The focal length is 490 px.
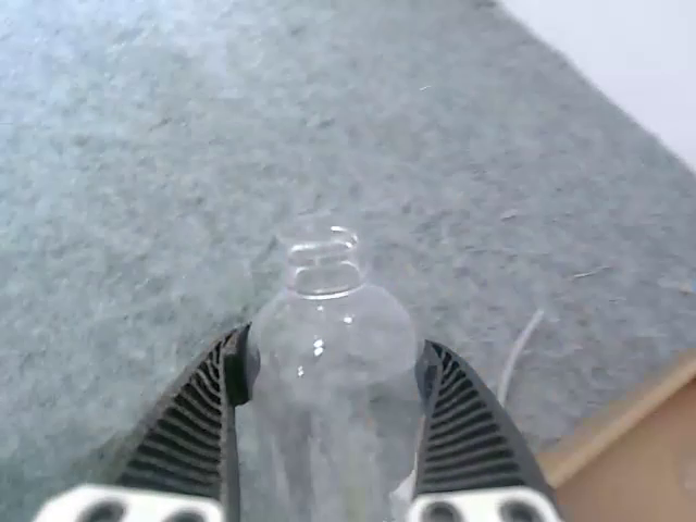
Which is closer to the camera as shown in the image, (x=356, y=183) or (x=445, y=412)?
(x=445, y=412)

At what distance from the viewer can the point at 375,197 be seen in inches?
12.83

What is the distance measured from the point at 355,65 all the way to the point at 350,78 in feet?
0.057

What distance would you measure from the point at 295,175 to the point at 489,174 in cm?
14.3

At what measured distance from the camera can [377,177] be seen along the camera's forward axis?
0.336 m

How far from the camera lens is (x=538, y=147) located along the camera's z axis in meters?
0.387

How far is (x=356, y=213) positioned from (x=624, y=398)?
186 mm

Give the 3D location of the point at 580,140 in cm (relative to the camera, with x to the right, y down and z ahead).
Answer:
(18.1, -9.9, 40.1)

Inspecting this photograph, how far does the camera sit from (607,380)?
286 millimetres

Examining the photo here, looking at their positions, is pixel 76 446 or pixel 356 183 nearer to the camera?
pixel 76 446

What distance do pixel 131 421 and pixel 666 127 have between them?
45.0 cm

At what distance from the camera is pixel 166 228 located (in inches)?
11.17

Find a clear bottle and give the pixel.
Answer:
(325, 317)

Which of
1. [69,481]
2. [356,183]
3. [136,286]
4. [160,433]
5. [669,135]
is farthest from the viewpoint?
[669,135]

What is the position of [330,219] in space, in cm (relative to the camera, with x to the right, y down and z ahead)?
(-1.8, -2.7, 30.9)

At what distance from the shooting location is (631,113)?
43.3 centimetres

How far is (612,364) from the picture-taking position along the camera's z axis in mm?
293

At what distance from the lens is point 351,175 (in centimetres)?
33.2
